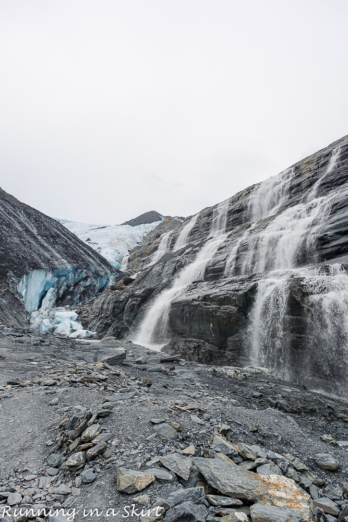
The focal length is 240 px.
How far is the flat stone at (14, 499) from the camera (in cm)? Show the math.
Endpoints: (7, 498), (22, 498)
Actual size: about 16.8 cm
Apparent size = 22 - 7 = 15 px
Distance = focal length * actual size / apparent size = 240 * 16.8 / 15 = 268.8 cm
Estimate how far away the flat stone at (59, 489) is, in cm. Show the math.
Endpoints: (48, 488), (71, 490)
Actual size: about 26.7 cm
Apparent size = sqrt((71 - 48)^2 + (490 - 488)^2) = 23 px
Distance = focal length * actual size / apparent size = 240 * 26.7 / 23 = 278.6 cm
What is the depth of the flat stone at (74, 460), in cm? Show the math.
Endpoints: (65, 461), (86, 458)
Actual size: about 28.6 cm
Apparent size = sqrt((86 - 65)^2 + (461 - 458)^2) = 21 px
Distance = focal length * actual size / apparent size = 240 * 28.6 / 21 = 326.9 cm
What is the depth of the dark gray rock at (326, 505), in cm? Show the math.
Endpoints: (314, 499), (338, 515)
Actual size: about 36.3 cm
Apparent size = sqrt((338 - 314)^2 + (515 - 499)^2) = 29 px
Distance = focal length * actual size / apparent size = 240 * 36.3 / 29 = 300.4 cm
